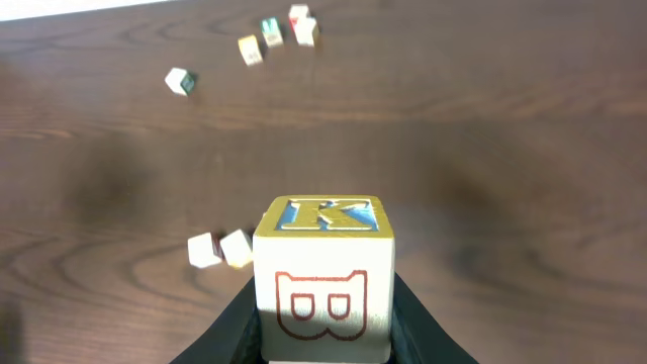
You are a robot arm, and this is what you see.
Which of these two is further from the camera: the spot at column 27, row 21, the spot at column 87, row 204?
=> the spot at column 27, row 21
how far is it the spot at column 605, row 269 to the spot at column 58, row 28
Answer in cm.
=> 106.3 cm
Tell me how far into the scene the spot at column 605, row 269 sits, measured from the camera. Answer in cm.
=> 34.2 cm
For this image, determine the depth of the spot at column 115, row 112. Answer in cm.
=> 57.8 cm
Which lies at a shorter distance from the camera: the spot at column 58, row 28 or the spot at column 474, row 26?
=> the spot at column 474, row 26
is the spot at column 342, row 188 closer than 100 cm to the camera
=> yes
How far is it from the spot at column 115, row 112 over to the spot at column 87, row 204? Answer in cm.
=> 17.6 cm
